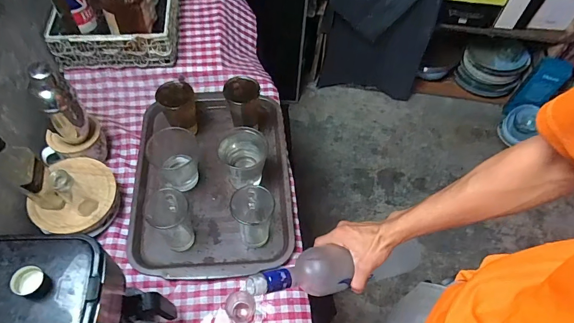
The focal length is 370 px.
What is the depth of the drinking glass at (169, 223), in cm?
65.4
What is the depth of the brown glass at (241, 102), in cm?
75.5
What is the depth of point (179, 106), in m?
0.728
